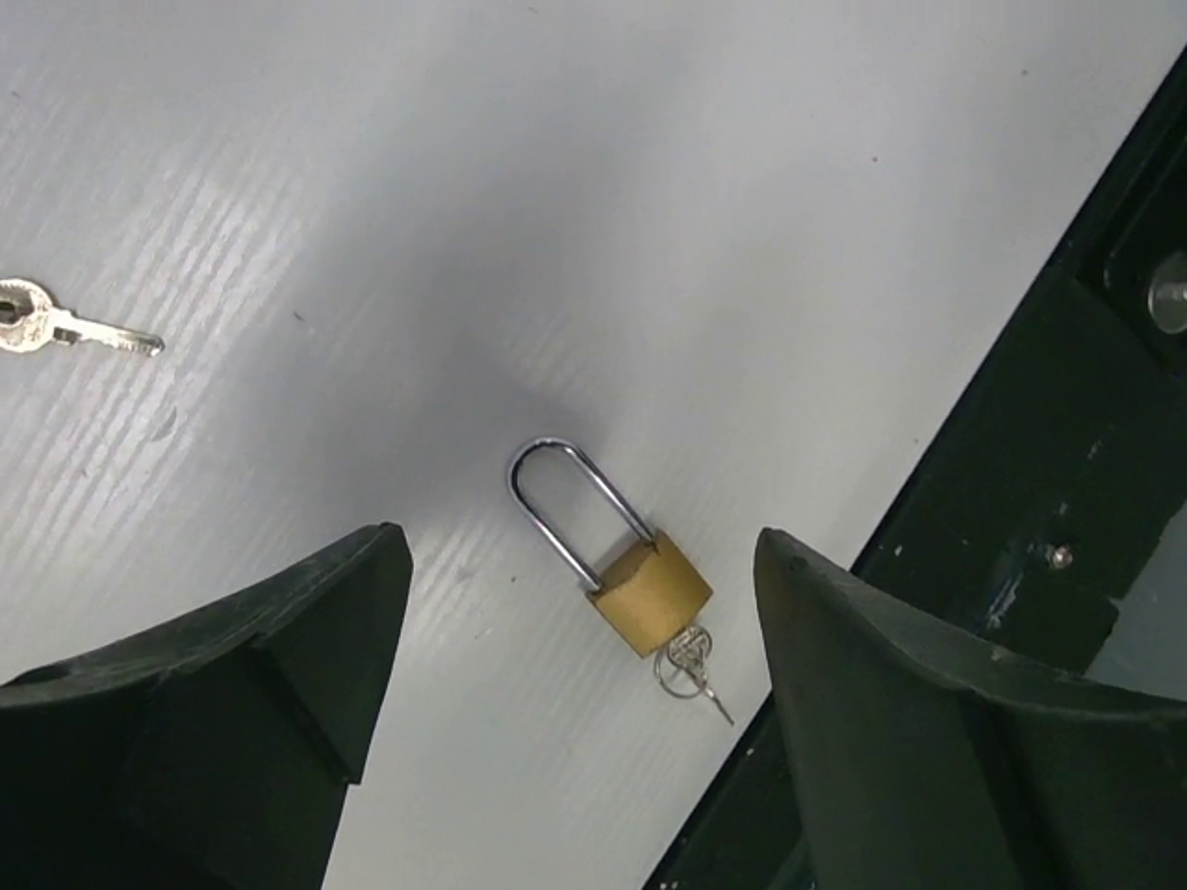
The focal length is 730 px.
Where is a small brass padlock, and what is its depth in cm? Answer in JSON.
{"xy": [653, 594], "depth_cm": 20.9}
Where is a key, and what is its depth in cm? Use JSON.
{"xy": [34, 319], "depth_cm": 15.5}
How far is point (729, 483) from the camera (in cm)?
22.4
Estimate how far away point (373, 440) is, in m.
0.185
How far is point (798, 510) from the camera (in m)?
0.236
